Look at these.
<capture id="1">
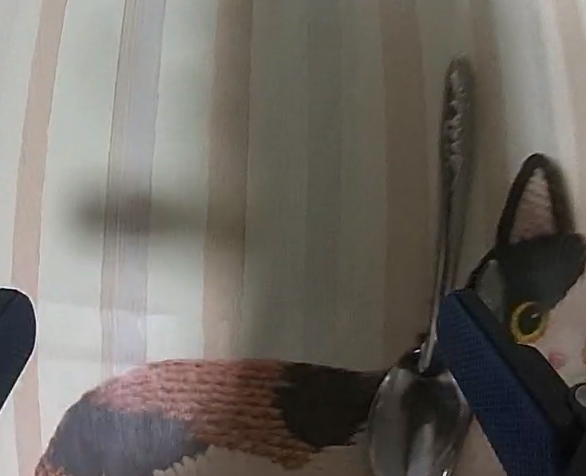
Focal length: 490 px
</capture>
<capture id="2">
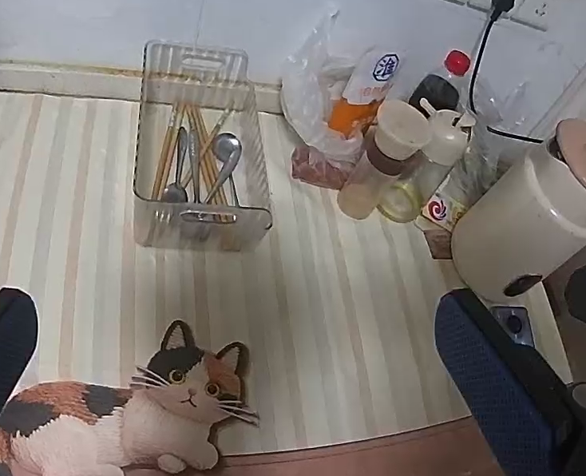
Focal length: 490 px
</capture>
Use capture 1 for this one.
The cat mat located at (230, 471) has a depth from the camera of 15.9 cm.
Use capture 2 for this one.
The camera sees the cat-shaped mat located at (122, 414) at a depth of 44.5 cm.
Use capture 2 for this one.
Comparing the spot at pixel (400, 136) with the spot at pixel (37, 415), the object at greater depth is the spot at pixel (400, 136).
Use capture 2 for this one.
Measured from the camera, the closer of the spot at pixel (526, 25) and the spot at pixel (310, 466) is the spot at pixel (310, 466).
